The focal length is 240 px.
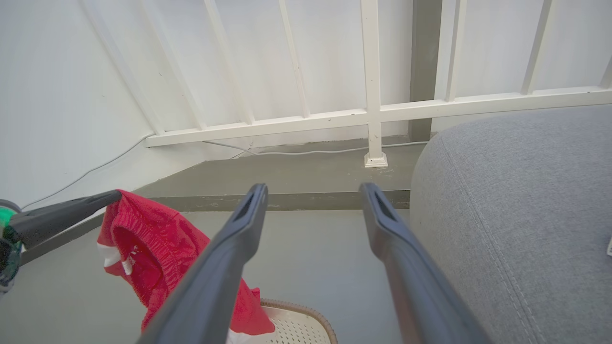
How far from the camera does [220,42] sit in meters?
0.64

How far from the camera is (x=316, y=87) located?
90.8 centimetres

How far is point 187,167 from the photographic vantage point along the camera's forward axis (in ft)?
3.35

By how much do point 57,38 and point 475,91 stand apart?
1.33 m

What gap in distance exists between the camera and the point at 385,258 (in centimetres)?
8.1

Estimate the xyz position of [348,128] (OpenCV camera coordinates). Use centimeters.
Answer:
(17.6, -17.7, 96.8)

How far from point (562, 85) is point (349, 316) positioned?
97.5 cm

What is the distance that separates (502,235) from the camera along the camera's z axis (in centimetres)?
21.8

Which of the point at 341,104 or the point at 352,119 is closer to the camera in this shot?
the point at 352,119

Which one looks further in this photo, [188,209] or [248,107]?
[188,209]

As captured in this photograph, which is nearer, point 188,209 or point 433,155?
point 433,155

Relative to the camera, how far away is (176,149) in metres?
0.97

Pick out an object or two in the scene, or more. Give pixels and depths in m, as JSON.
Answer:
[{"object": "white railing", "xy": [373, 115], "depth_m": 0.675}, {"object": "red garment", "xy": [158, 244], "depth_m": 0.241}]

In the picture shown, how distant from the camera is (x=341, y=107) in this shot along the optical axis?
0.93m

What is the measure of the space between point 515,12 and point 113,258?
41.97 inches

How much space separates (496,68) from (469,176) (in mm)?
698

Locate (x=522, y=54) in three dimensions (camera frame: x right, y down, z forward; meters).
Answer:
(0.679, -0.368, 0.699)

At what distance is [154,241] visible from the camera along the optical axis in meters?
0.24
